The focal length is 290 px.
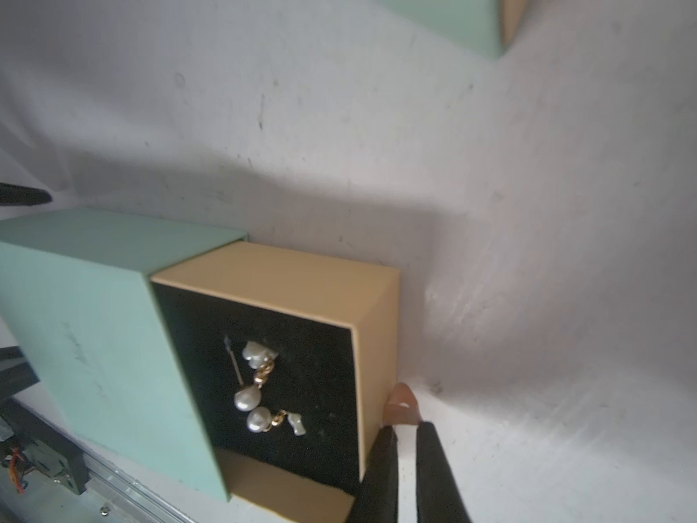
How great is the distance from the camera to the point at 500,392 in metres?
0.09

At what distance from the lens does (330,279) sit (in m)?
0.08

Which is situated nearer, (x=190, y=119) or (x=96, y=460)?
(x=190, y=119)

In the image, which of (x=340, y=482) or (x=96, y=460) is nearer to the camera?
(x=340, y=482)

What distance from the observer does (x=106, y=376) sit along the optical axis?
0.397 ft

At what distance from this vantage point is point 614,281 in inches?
2.61

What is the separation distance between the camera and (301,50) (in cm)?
7.7

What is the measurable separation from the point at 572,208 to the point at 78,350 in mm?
169

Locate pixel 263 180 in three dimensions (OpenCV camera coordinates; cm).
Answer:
(-2.6, -2.4, 9.5)

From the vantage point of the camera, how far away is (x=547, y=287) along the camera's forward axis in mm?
73

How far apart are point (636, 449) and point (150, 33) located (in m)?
0.18

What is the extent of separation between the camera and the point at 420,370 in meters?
0.10

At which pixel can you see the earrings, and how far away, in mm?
[256, 398], 118 mm

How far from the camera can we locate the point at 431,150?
0.07 m

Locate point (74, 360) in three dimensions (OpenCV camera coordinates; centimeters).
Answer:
(-10.7, 3.6, 12.5)

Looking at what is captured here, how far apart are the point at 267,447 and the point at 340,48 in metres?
0.14

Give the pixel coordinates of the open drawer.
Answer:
(374, 343)

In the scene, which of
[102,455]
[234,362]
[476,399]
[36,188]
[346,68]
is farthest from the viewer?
[102,455]

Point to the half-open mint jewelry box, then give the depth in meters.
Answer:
[84,326], 0.111 meters
